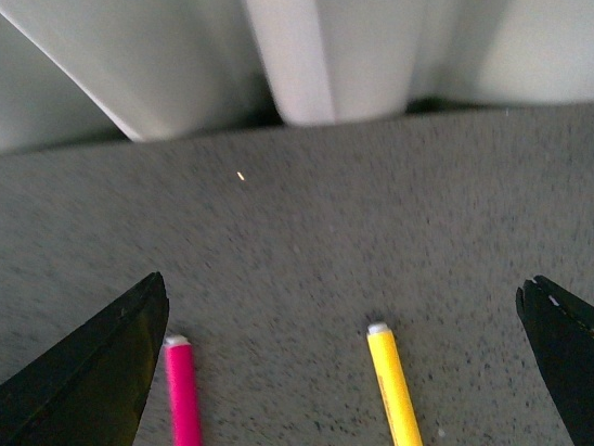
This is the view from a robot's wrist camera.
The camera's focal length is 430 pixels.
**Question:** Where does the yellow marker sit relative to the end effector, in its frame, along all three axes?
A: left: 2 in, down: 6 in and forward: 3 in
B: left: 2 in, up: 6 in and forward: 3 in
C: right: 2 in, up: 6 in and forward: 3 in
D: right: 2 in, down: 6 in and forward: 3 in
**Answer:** D

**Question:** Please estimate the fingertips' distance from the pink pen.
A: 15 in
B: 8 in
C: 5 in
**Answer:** B

